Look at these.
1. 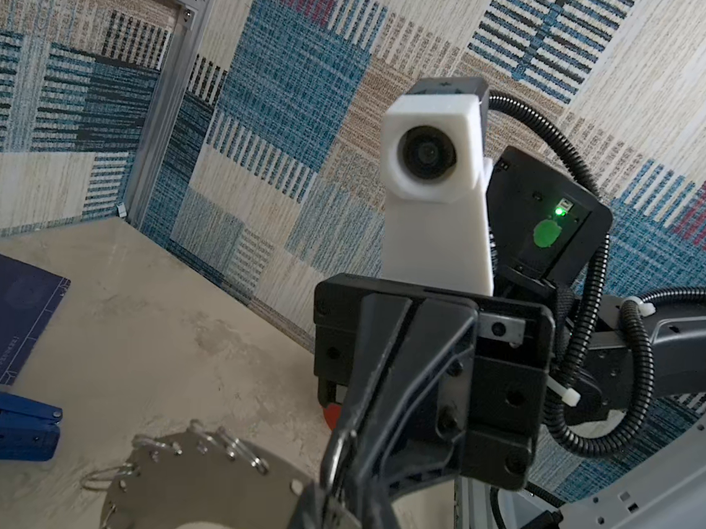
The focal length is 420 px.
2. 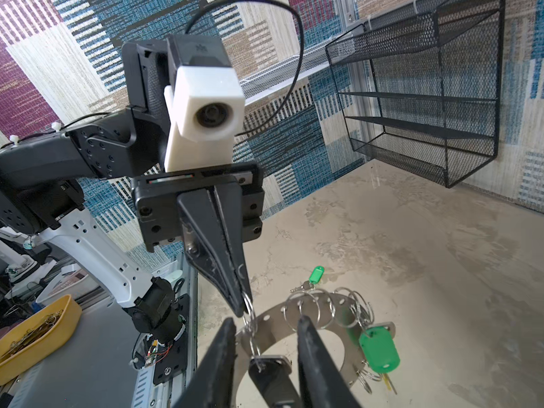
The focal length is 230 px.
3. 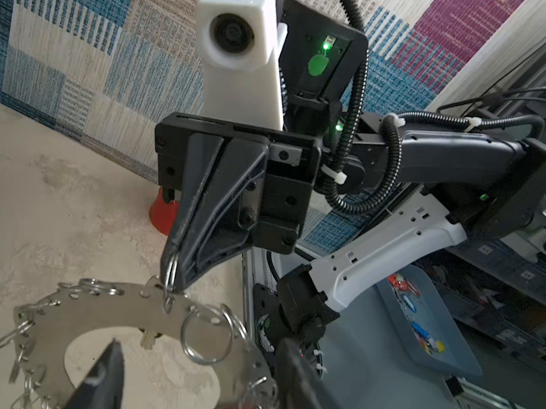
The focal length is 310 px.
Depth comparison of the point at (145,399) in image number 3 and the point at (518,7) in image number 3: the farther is the point at (518,7) in image number 3.
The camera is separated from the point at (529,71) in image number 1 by 58.7 cm.
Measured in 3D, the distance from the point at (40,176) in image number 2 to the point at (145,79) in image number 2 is 21.8 cm.
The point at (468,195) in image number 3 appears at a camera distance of 44.1 cm.
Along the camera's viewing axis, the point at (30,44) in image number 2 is 51.4 cm out.
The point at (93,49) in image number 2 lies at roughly 54.9 cm from the camera.
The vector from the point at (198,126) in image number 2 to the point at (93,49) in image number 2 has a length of 66.0 cm.
